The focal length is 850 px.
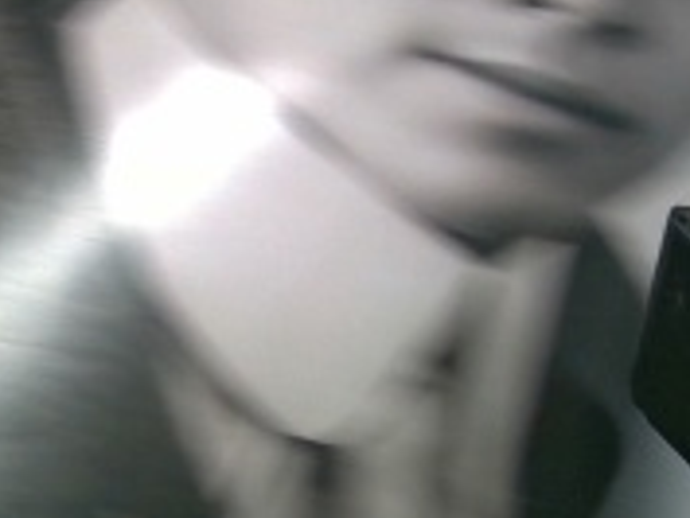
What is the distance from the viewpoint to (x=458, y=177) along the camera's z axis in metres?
0.123

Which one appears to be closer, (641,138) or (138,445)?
(138,445)

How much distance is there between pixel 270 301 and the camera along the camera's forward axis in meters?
0.109

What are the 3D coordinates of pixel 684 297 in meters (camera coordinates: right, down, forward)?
(0.033, 0.004, 0.092)

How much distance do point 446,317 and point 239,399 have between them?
1.16 inches

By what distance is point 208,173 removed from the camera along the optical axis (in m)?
0.115

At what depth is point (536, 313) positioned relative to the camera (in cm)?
11.7

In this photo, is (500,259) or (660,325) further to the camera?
(500,259)

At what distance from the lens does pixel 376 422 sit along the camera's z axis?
4.19 inches

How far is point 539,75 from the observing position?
0.438 ft

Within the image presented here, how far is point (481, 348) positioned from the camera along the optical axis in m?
0.114

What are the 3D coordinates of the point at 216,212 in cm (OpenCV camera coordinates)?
(-1.7, -0.6, 11.3)

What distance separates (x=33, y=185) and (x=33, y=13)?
29 millimetres

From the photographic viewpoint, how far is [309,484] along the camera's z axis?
102 mm

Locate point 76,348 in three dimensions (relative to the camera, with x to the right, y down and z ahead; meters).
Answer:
(-0.033, 0.011, 0.101)

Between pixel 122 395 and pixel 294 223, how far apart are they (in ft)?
0.107

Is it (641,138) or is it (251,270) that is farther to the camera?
(641,138)

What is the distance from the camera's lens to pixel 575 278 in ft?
0.396

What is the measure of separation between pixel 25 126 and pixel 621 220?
0.084 metres
